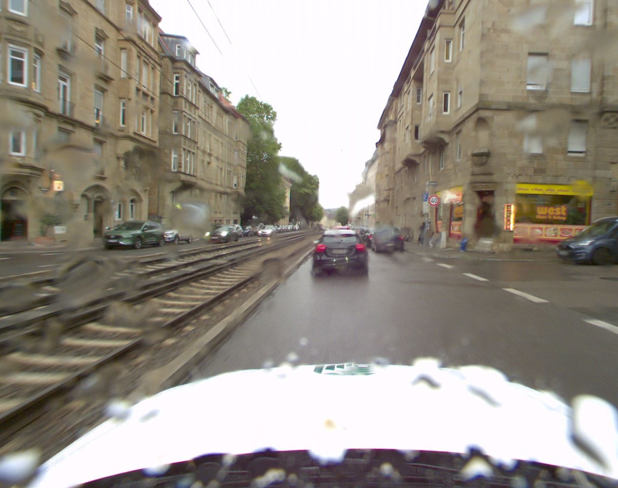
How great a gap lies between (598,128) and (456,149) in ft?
23.1

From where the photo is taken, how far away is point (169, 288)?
899 cm

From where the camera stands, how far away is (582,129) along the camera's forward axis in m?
17.0

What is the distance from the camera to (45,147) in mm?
21171

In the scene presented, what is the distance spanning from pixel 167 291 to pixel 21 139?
2218 cm

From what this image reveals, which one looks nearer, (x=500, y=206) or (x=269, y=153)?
(x=500, y=206)

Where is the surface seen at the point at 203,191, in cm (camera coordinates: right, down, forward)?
(-1230, -624, 4442)

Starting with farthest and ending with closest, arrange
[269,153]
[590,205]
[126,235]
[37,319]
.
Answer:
[269,153]
[126,235]
[590,205]
[37,319]

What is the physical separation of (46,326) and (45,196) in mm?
19294

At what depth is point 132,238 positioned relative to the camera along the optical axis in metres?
21.7

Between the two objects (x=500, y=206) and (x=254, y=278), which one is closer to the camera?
(x=254, y=278)

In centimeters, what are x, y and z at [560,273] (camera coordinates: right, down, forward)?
(769, 90, 1069)

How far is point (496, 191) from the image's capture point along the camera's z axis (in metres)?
17.6

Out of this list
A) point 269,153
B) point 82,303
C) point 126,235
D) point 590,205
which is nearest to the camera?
point 82,303

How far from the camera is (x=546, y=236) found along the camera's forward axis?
1763 centimetres

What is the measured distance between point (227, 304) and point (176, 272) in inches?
174

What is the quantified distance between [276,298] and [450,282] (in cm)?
453

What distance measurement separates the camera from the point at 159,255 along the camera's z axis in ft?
53.5

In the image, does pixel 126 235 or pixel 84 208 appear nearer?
pixel 126 235

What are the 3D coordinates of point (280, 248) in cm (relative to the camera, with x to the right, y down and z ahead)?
(-176, 24, 2428)

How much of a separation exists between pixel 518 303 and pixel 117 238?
20667 mm

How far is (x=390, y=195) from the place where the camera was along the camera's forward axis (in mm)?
49278

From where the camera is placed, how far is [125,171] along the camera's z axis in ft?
95.2
